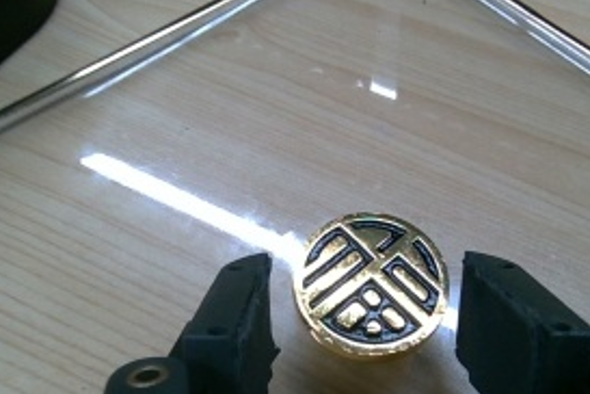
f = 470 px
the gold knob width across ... 3.0 centimetres
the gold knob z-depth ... 9.2 centimetres
